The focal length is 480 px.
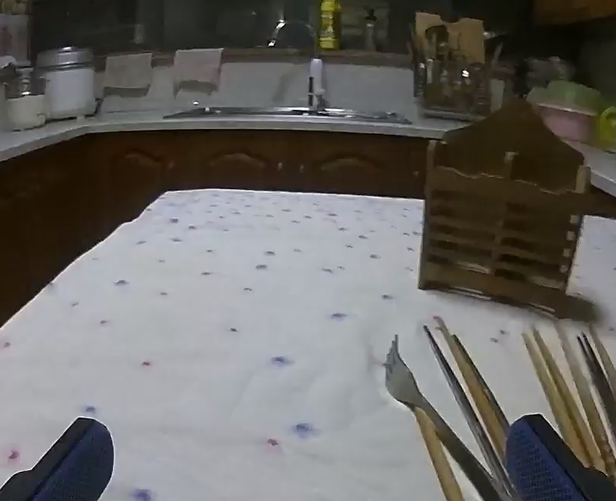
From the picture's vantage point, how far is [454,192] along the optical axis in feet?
1.325

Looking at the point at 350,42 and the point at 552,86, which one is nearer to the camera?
the point at 552,86

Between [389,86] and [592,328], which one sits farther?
[389,86]

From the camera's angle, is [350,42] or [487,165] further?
[350,42]

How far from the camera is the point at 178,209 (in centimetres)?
65.8

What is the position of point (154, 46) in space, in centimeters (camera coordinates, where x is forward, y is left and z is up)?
(204.4, 72.4, 97.6)

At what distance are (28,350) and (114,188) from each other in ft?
4.365

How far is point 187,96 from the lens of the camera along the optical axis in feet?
6.364

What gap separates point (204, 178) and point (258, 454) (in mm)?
1346

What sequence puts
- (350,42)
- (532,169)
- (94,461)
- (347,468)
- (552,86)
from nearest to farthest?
(94,461) → (347,468) → (532,169) → (552,86) → (350,42)

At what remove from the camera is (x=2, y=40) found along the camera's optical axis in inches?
68.69

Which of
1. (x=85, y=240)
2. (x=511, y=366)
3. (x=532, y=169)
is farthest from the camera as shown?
(x=85, y=240)

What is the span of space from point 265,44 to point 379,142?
0.914 m

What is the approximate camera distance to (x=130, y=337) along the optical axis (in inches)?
13.25

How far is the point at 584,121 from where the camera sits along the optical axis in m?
1.528

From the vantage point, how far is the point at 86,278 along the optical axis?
428 mm

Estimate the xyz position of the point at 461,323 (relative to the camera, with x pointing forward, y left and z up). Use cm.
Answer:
(37.9, -12.7, -5.9)

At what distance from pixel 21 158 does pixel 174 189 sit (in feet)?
1.711

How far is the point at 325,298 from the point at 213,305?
0.318ft

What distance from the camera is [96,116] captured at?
1.817 m

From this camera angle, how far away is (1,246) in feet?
3.540

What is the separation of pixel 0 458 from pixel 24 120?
160.2 cm

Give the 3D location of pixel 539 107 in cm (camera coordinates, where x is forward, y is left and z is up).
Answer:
(169.8, -92.5, 58.8)
